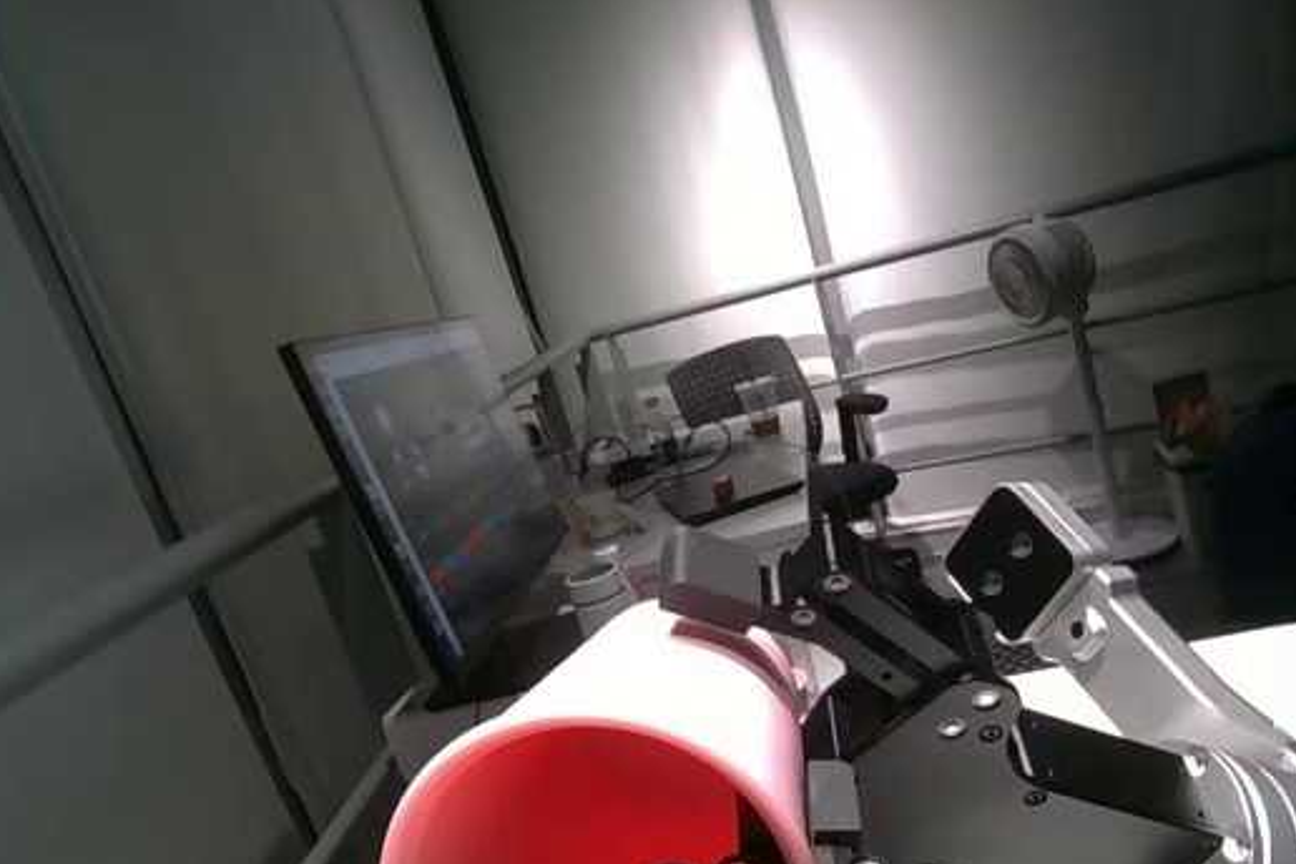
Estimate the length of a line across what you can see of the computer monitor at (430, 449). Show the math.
Actual span ≈ 35.7 cm
Edges: (373, 331), (509, 612)
Span in pixels = √((509 - 373)² + (612 - 331)²) = 312 px
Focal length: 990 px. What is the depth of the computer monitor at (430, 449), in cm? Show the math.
Depth = focal length · actual span / span in pixels = 990 · 35.7 / 312 = 113.3 cm
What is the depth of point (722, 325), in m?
3.216
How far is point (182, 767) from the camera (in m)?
1.147
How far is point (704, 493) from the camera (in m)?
1.841
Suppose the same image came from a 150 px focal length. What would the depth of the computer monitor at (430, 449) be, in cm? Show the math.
Depth = focal length · actual span / span in pixels = 150 · 35.7 / 312 = 17.2 cm
